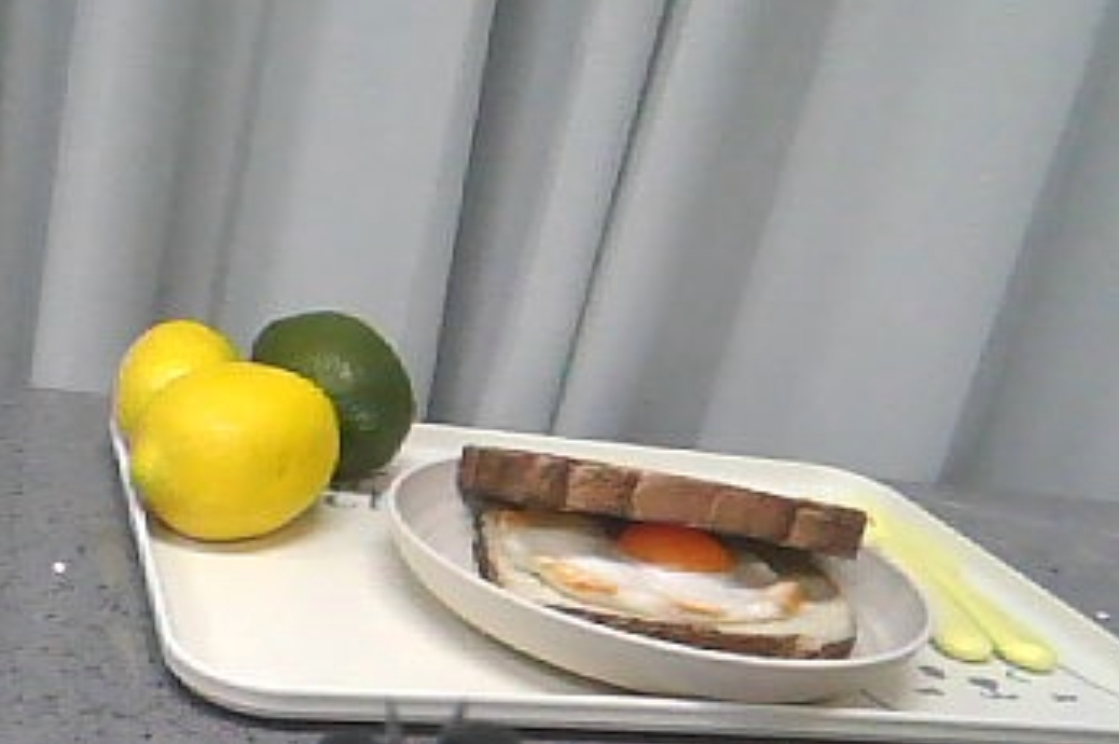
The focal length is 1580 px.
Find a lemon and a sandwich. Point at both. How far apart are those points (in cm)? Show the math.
Lemon: at (234, 451), depth ≈ 55.3 cm
Sandwich: at (674, 558), depth ≈ 56.1 cm
Offset in the image plane ≈ 15.9 cm
Depth offset = 56.1 - 55.3 = 0.8 cm
Distance = √(offset in the image plane² + depth offset²) = √(15.9² + 0.8²) = 15.9 cm
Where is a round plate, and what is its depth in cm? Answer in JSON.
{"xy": [444, 564], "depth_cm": 52.2}
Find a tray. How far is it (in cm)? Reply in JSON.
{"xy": [305, 622], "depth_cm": 52.8}
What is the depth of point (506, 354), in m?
0.78
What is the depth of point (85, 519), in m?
0.58
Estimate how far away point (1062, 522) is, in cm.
81.5
